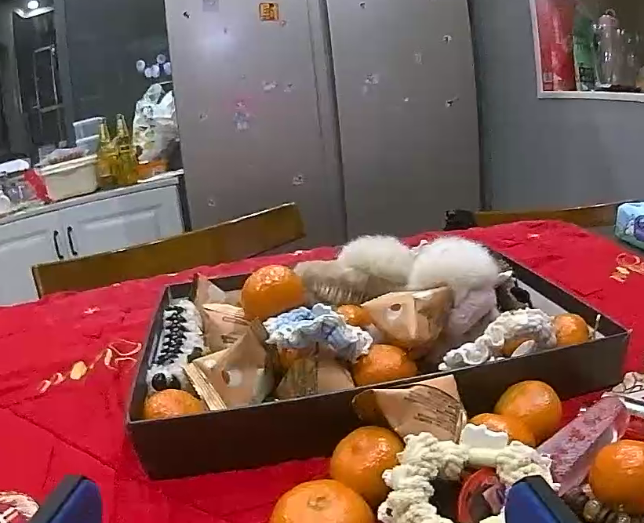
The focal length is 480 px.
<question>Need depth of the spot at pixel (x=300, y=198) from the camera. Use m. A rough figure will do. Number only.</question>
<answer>1.4</answer>
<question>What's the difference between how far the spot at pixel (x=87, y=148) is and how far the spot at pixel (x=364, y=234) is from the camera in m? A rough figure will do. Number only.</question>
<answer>0.3</answer>
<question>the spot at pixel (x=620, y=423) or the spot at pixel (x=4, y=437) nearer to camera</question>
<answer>spot at pixel (x=620, y=423)</answer>
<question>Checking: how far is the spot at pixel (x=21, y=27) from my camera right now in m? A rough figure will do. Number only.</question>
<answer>1.7</answer>
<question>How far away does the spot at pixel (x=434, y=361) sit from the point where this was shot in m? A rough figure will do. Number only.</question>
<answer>0.3</answer>
